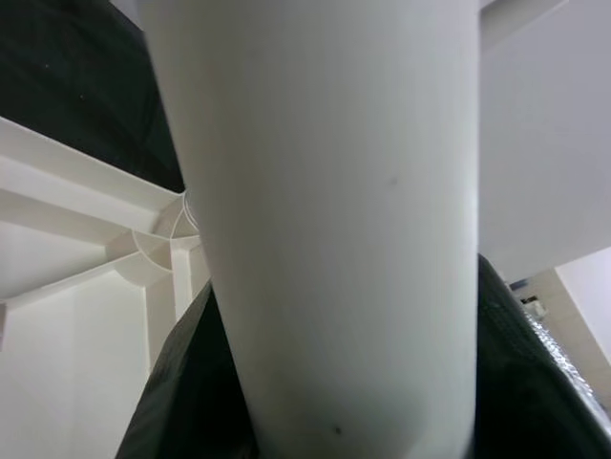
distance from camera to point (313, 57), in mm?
46

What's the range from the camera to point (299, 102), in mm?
48

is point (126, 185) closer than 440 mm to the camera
Yes

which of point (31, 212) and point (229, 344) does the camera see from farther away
point (31, 212)

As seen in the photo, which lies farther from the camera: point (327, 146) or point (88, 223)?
point (88, 223)

